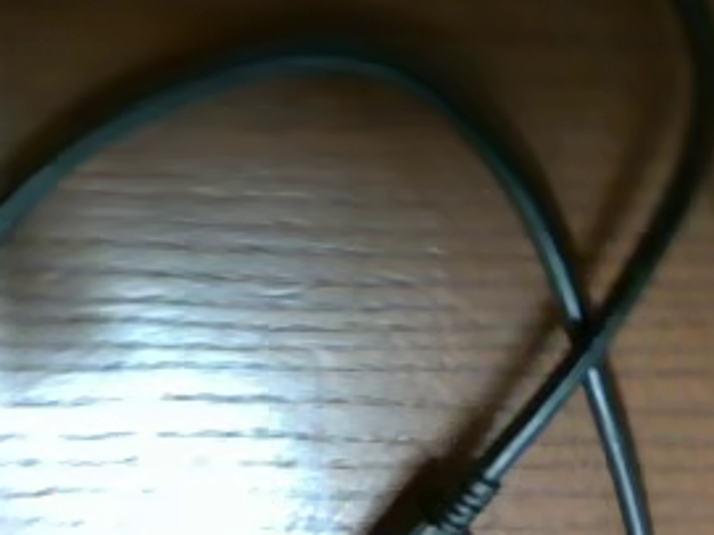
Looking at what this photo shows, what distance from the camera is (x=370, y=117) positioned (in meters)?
0.120

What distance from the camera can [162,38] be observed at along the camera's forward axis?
0.371 feet

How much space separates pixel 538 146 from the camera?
0.125 metres

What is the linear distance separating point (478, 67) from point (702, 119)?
3.5 cm

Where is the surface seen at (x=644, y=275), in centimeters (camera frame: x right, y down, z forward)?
(4.4, 0.1, 13.2)

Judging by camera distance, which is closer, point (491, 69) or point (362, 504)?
point (491, 69)

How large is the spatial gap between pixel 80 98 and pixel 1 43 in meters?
0.012

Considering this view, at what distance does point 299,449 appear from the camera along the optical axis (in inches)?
5.35

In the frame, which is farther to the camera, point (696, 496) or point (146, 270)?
point (696, 496)

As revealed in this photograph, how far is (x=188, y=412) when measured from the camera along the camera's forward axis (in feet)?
0.431

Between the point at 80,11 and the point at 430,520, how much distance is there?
0.094m

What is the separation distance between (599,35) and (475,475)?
70 millimetres

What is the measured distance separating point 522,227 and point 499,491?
0.145ft

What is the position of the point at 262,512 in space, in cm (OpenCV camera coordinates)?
(-1.5, 3.8, 13.9)

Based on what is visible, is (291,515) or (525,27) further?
(291,515)

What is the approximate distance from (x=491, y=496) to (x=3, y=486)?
0.076 m

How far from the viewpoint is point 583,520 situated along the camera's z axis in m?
0.147

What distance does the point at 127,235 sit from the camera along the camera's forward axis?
0.398 feet

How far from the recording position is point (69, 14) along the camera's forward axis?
0.363ft

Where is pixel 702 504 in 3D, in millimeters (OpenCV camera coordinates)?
(58, 40, 149)

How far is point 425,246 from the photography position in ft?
0.419
